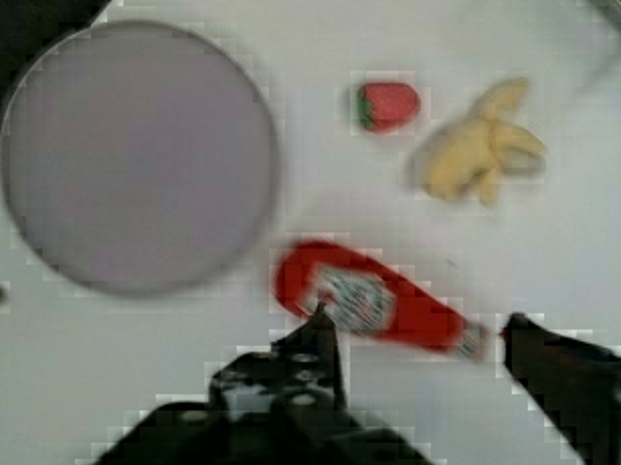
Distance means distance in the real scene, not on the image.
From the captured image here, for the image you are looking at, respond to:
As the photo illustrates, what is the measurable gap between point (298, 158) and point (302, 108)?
47 mm

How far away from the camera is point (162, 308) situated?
22.53 inches

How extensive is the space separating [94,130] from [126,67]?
0.196ft

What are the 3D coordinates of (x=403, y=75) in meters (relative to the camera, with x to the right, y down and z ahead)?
(0.087, -0.146, 0.582)

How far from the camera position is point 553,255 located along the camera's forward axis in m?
0.590

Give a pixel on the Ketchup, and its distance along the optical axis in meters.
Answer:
(371, 304), 0.552 meters

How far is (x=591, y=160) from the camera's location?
0.593 metres

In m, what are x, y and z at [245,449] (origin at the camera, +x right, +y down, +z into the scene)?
(-0.011, 0.036, 0.105)

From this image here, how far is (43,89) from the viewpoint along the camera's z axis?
0.522 metres

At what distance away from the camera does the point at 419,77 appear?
58.4 centimetres

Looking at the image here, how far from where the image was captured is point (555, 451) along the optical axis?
0.586m

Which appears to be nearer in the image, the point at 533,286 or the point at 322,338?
the point at 322,338

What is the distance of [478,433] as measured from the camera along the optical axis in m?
0.584

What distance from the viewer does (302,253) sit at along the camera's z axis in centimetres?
56.2

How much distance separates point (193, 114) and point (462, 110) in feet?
0.815

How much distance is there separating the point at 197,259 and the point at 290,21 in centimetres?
23.2
